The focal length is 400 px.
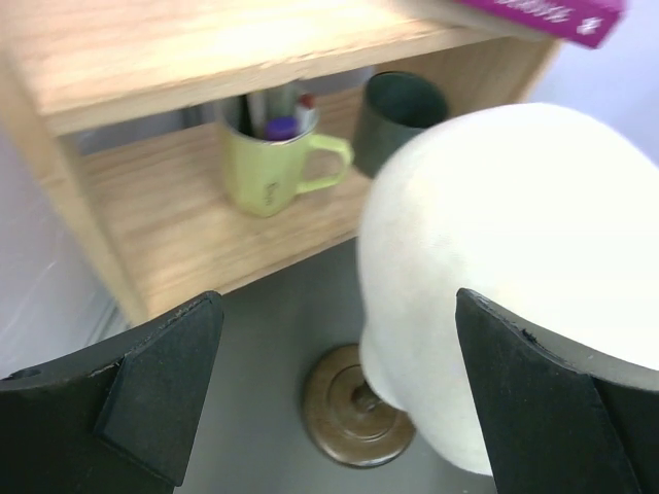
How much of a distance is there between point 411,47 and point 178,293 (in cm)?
26.5

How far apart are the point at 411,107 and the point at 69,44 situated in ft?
1.121

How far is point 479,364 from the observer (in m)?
0.123

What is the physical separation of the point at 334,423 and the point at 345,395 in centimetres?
3.6

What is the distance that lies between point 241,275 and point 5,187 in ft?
0.704

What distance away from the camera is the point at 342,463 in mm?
482

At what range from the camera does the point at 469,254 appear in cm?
16.3

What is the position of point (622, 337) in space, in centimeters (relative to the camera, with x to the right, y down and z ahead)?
(10.3, 3.2, 14.3)

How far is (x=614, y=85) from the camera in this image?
0.533m

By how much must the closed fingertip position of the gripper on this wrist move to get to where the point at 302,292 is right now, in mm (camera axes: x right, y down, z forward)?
(-50, 49, 458)

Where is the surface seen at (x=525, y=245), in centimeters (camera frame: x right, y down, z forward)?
(7.3, -0.1, 15.4)

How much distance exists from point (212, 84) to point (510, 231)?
14.8 centimetres

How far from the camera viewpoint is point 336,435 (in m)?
0.489

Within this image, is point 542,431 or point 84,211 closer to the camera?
point 542,431

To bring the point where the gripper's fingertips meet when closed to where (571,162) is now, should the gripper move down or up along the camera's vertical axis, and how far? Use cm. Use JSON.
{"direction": "up", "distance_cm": 5.4}

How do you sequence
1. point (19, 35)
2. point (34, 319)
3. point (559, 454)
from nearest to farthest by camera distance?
point (559, 454)
point (19, 35)
point (34, 319)

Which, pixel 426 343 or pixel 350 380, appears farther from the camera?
pixel 350 380

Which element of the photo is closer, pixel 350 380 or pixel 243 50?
pixel 243 50

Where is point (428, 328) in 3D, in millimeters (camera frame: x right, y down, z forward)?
(44, 38, 188)

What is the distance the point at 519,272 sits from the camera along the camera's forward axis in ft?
0.501

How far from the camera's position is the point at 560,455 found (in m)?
0.078

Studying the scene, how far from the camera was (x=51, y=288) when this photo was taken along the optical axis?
17.49 inches

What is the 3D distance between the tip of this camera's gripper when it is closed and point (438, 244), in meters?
0.053

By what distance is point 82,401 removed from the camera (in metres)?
0.070

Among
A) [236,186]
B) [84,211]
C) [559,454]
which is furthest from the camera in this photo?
[236,186]

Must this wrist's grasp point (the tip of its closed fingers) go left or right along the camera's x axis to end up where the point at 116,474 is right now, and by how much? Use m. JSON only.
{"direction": "left", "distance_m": 0.046}

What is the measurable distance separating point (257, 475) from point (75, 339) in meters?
0.293
